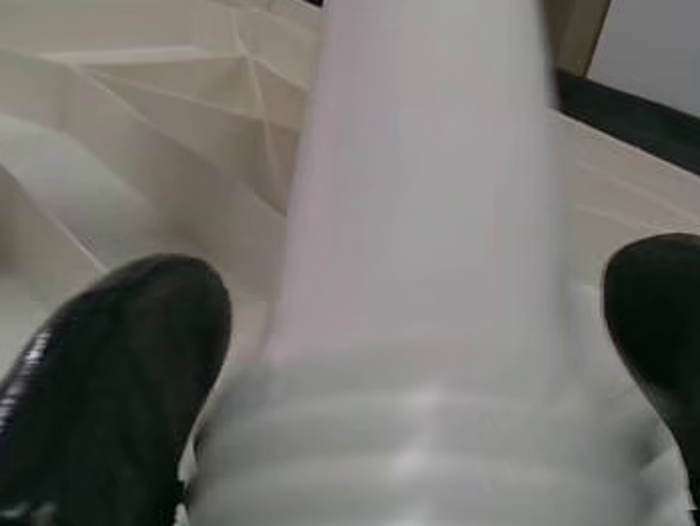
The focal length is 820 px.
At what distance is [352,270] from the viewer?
3.36 inches

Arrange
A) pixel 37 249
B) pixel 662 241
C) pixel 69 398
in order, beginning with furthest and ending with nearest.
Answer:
pixel 37 249, pixel 662 241, pixel 69 398

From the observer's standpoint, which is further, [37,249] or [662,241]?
[37,249]

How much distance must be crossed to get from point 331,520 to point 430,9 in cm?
6.9

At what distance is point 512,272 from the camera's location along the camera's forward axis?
3.35 inches

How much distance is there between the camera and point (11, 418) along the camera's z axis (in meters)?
0.065

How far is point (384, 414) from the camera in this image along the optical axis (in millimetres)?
72

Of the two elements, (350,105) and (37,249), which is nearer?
(350,105)

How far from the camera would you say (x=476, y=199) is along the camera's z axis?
3.50 inches

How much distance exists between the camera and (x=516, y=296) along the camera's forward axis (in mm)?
83

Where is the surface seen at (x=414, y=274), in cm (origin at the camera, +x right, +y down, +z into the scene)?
(0.7, 0.1, 8.3)

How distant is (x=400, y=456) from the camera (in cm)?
7.0

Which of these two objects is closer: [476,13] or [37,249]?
[476,13]

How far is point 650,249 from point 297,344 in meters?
0.041

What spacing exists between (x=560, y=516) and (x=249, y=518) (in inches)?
1.03

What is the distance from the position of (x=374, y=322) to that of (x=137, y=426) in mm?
24

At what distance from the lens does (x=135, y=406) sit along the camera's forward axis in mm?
71

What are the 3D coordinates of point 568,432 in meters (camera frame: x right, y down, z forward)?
(0.020, 0.015, 0.074)

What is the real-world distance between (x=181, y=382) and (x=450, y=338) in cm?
2.6

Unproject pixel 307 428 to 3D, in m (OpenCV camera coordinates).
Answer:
(-0.004, 0.015, 0.074)

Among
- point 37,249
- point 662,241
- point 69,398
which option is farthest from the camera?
point 37,249

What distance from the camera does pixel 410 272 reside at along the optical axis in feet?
0.274

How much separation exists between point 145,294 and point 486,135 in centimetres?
4.2
